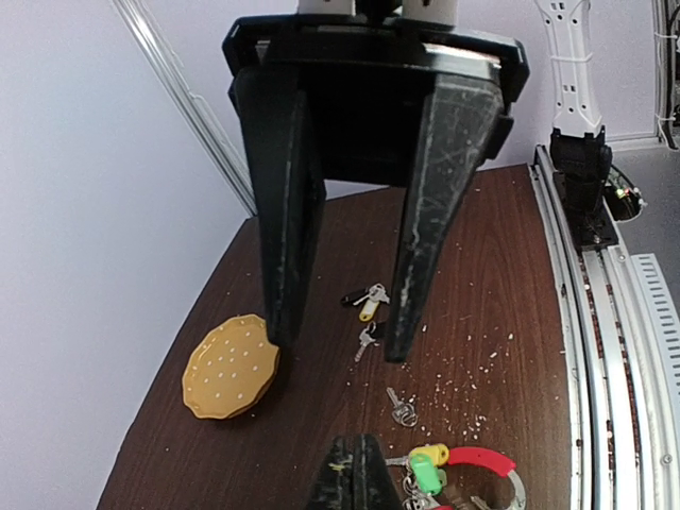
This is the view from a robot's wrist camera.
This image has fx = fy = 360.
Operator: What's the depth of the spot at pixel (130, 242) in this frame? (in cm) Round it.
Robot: 62
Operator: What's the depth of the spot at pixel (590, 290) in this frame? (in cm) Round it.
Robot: 40
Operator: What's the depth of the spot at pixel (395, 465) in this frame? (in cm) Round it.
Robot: 35
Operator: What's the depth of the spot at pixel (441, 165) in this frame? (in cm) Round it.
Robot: 9
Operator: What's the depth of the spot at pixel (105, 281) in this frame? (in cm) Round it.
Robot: 56
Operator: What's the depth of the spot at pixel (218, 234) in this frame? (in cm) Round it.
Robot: 84
